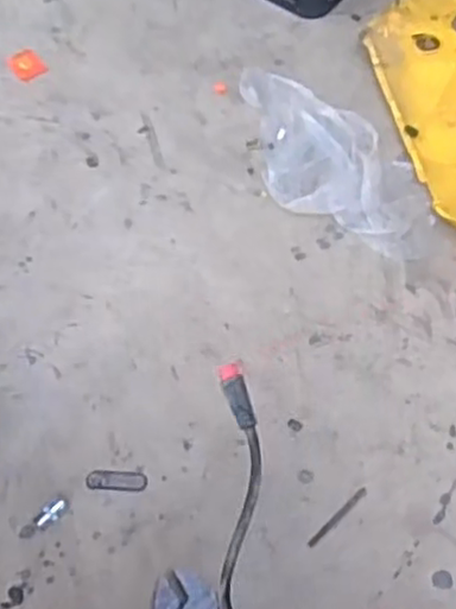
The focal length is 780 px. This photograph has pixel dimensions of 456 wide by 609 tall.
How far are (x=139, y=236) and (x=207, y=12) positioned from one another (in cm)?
50.6

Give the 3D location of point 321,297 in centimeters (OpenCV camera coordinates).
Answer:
(12.7, -0.9, 105.9)

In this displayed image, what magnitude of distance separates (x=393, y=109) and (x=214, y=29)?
0.36 m

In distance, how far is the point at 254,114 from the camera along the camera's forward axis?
125.6 centimetres

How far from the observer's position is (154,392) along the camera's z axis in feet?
3.24

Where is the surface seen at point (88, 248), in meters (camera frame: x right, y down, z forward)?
(-0.195, -0.077, 1.133)

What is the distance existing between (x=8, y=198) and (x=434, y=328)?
0.64m

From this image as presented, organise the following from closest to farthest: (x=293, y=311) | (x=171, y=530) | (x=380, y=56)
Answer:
1. (x=171, y=530)
2. (x=293, y=311)
3. (x=380, y=56)

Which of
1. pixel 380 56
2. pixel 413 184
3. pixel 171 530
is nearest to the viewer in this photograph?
pixel 171 530

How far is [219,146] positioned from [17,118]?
324 millimetres

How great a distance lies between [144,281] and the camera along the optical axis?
1092 mm

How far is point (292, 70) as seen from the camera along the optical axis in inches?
51.99

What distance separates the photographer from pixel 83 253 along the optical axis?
1.13 m

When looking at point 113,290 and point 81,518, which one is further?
point 113,290

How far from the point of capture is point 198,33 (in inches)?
54.53

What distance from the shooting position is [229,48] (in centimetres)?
136.2

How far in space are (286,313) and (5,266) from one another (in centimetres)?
39.7

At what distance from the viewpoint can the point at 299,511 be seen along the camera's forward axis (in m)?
0.89

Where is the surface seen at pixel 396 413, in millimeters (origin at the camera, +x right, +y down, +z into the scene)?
(208, 136, 949)

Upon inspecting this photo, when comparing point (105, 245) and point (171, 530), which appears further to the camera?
point (105, 245)

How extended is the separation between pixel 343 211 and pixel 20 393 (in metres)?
0.51

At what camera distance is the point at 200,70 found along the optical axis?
52.35 inches

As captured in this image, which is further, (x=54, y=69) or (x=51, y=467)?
(x=54, y=69)
